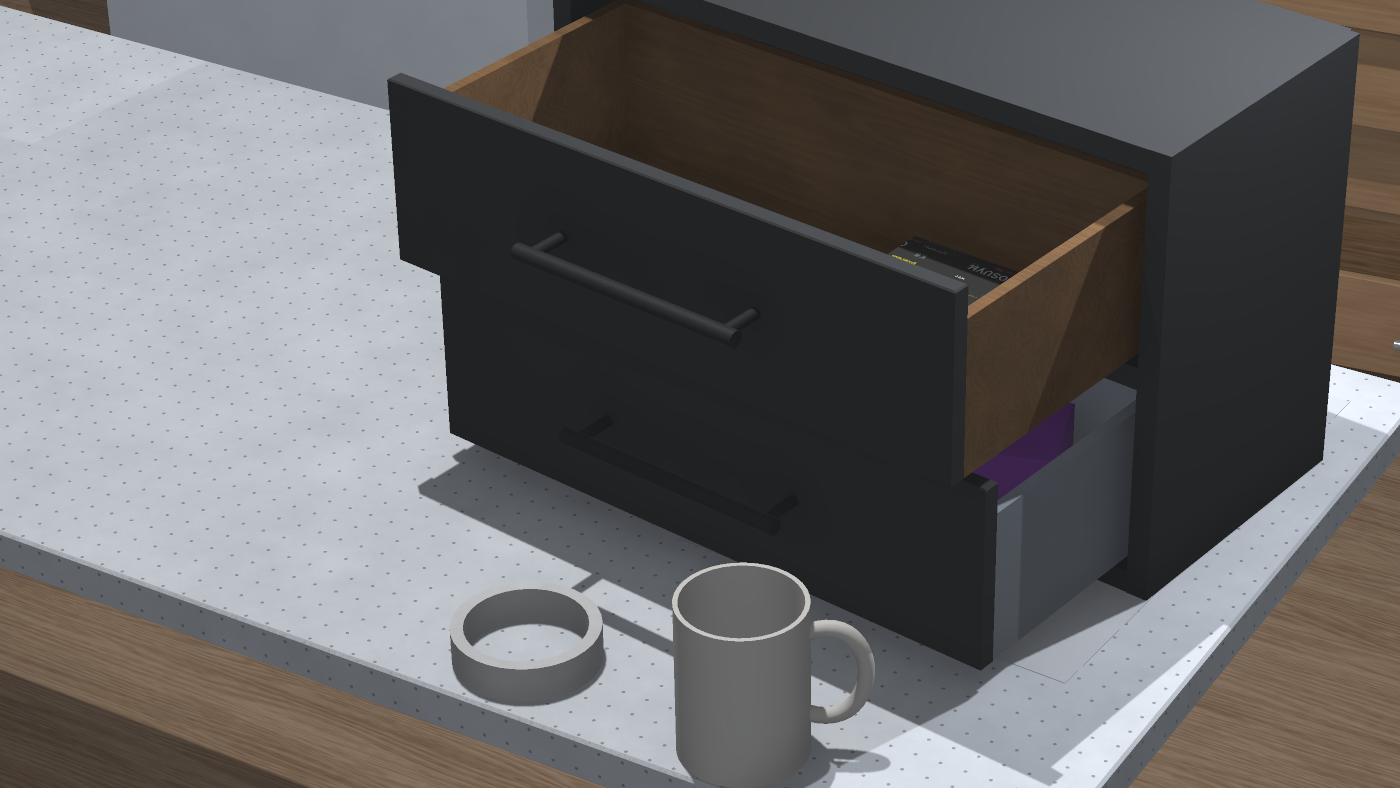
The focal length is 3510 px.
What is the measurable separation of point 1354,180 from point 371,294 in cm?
184.0

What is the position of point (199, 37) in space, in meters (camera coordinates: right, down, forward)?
(-0.548, -0.390, 3.845)

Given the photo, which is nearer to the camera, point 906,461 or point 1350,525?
point 906,461

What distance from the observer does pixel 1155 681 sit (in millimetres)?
2089

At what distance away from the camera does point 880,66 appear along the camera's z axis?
6.956 feet

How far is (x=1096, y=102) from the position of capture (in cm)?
206.3

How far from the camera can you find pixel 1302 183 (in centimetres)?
214.1

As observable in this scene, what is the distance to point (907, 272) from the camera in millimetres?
1928

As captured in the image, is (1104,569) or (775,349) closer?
(775,349)

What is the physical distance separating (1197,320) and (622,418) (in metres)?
0.36

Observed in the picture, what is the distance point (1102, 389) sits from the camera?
220.4cm

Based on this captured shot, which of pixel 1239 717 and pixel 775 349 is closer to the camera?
pixel 775 349

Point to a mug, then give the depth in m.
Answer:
[751,674], 1.967 m

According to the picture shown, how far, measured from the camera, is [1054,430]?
2193mm

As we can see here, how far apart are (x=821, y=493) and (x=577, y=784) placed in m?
1.37

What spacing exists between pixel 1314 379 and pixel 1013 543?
0.30m

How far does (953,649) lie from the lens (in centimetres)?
207.9

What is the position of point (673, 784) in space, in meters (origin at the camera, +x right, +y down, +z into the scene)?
(-0.015, 0.225, 2.025)
